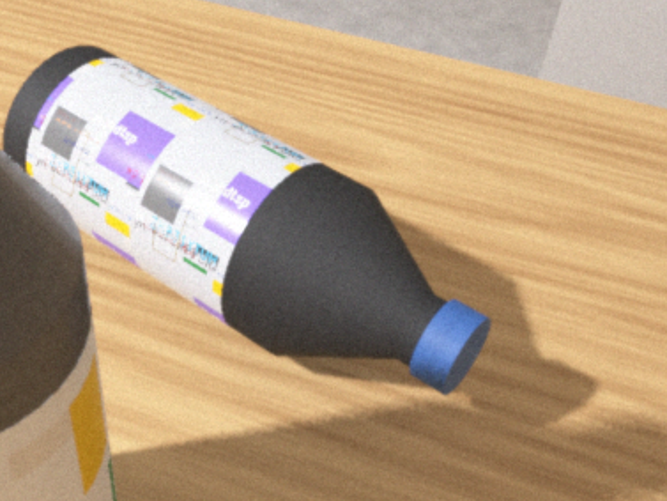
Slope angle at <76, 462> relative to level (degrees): 90
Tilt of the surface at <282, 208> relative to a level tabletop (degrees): 22
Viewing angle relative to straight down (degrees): 48
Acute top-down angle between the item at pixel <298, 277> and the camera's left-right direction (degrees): 36
